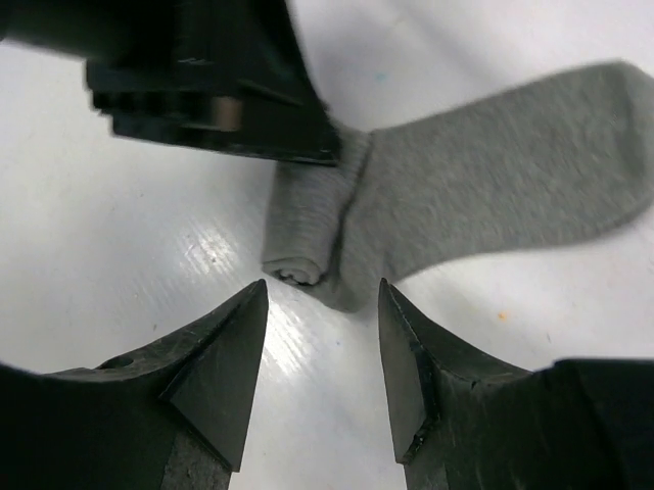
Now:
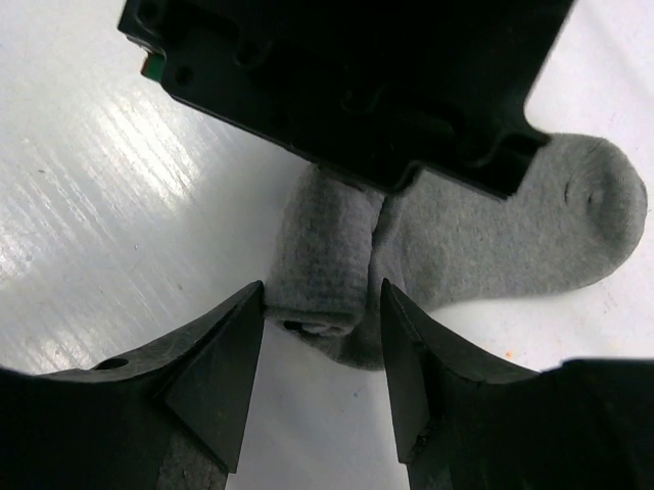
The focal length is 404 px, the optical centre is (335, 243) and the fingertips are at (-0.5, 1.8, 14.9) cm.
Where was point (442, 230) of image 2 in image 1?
[428, 192]
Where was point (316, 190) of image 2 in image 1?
[283, 179]
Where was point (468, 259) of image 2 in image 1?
[459, 215]
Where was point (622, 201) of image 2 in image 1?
[640, 127]
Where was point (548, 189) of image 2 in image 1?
[560, 132]
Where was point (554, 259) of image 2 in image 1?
[571, 205]
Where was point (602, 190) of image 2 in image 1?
[624, 119]
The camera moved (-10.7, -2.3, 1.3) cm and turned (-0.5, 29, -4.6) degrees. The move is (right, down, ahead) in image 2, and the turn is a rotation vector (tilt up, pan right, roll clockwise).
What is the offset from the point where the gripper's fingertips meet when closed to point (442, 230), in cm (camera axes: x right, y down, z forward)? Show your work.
Match in image 1: (428, 192)
Lens distortion: small
Corrected for the turn = (428, 192) rotated by (0.5, -29, 4.6) degrees = (223, 187)
Parallax in x = 223 - 442 = -219 px
Pixels from centre = 223 - 335 = -112 px
Depth = (focal length · move right - pixels from centre · move ahead) / parallax = (404 · (-10.7) - (-112) · 1.3) / (-219) = (-4322.8 - (-145.6)) / (-219) = -4177.2 / (-219) = 19.1 cm
Right of the camera = (x - centre x) · depth / focal length = (442 - 335) · 19.1 / 404 = 5.1 cm
Down from the camera = (y - centre y) · depth / focal length = (230 - 243) · 19.1 / 404 = -0.6 cm
From the fingertips = (right, down, depth) - fingertips = (5.1, -0.6, 19.1) - (-0.5, 1.8, 14.9) = (5.6, -2.4, 4.2) cm
Between the fingers? no
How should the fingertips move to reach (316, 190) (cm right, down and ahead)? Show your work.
Match in image 1: (283, 179)
Lens distortion: small
Corrected for the turn = (283, 179) rotated by (0.5, -29, 4.6) degrees = (45, 146)
Parallax in x = 45 - 316 = -271 px
Pixels from centre = 45 - 335 = -290 px
Depth = (focal length · move right - pixels from centre · move ahead) / parallax = (404 · (-10.7) - (-290) · 1.3) / (-271) = (-4322.8 - (-377)) / (-271) = -3945.8 / (-271) = 14.6 cm
Right of the camera = (x - centre x) · depth / focal length = (316 - 335) · 14.6 / 404 = -0.7 cm
Down from the camera = (y - centre y) · depth / focal length = (190 - 243) · 14.6 / 404 = -1.9 cm
From the fingertips = (right, down, depth) - fingertips = (-0.7, -1.9, 14.6) - (-0.5, 1.8, 14.9) = (-0.2, -3.7, -0.3) cm
Between the fingers? no
